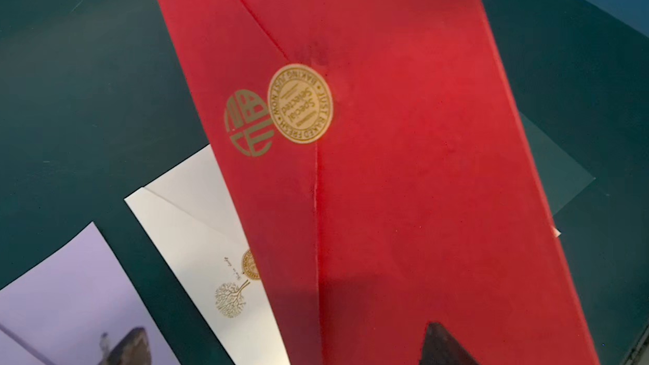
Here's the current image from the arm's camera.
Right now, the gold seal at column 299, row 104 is 0.068 meters from the gripper tips.
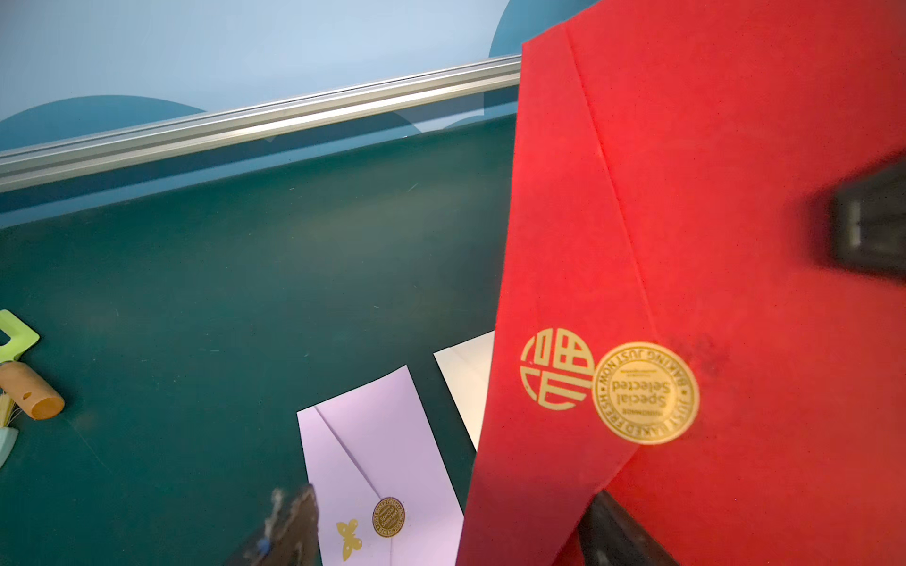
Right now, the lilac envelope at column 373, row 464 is 0.197 meters from the gripper tips.
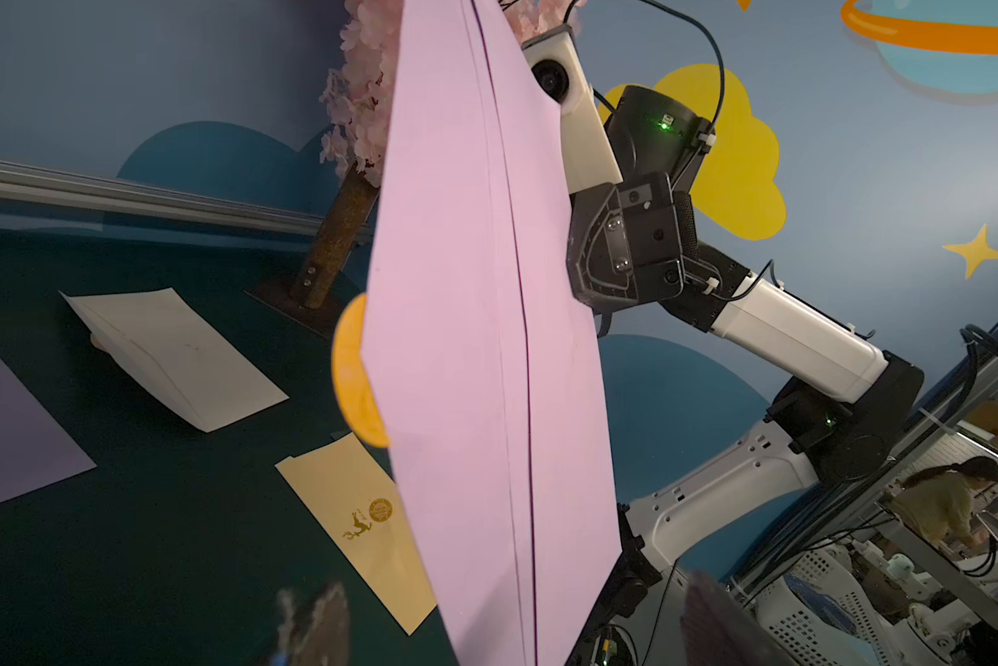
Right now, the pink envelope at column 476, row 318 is 0.055 meters from the gripper tips.
